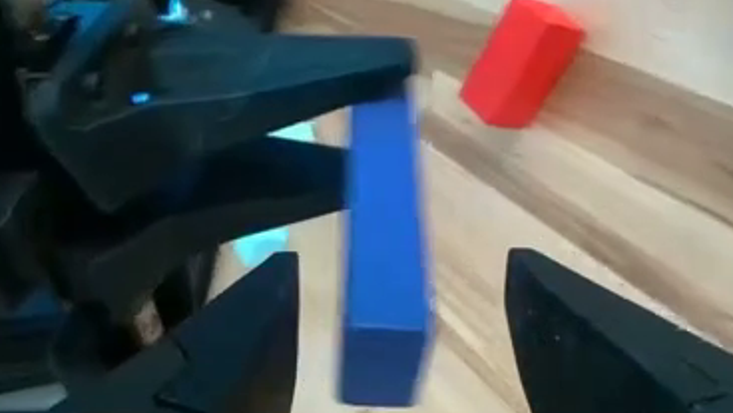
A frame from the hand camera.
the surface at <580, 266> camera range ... 316 millimetres
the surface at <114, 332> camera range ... 177 millimetres
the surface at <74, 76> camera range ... 141 millimetres
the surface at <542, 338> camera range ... 91 millimetres
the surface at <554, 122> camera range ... 325 millimetres
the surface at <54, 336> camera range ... 168 millimetres
